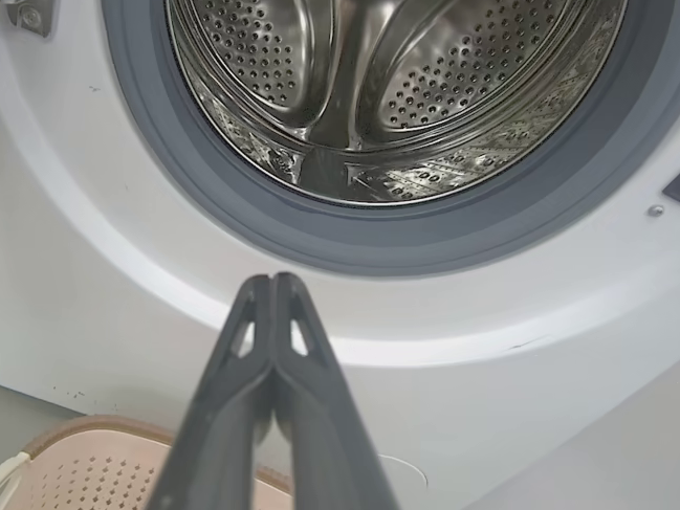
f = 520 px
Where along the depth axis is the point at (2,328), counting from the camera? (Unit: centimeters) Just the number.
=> 43.6
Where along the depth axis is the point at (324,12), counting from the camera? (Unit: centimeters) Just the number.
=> 64.5
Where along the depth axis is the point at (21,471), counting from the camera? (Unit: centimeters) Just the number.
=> 35.0
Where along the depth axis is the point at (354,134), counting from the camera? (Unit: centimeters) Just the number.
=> 75.8
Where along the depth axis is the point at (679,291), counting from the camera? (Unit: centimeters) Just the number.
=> 36.9
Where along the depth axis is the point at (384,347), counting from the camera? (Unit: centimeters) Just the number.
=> 43.7
